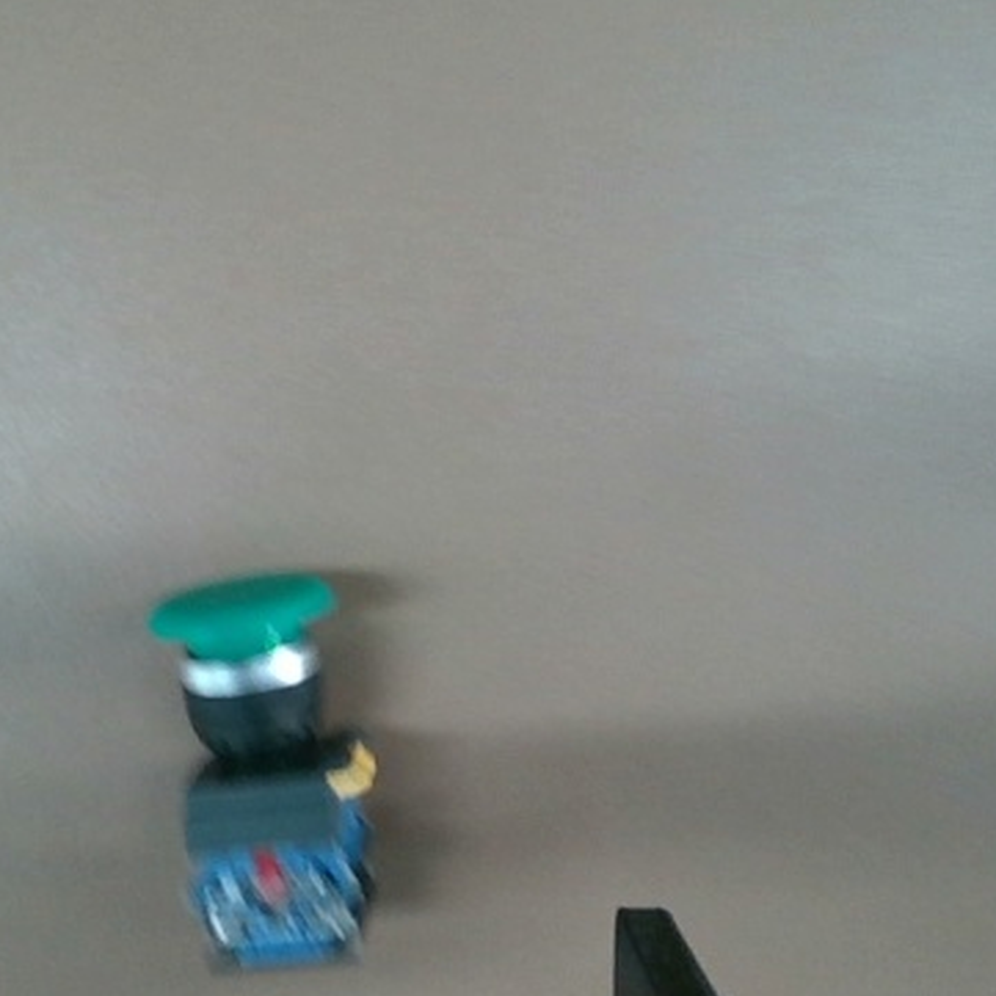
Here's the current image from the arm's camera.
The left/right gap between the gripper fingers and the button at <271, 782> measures 1 cm left.
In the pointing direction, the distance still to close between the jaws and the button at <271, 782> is 6 cm.
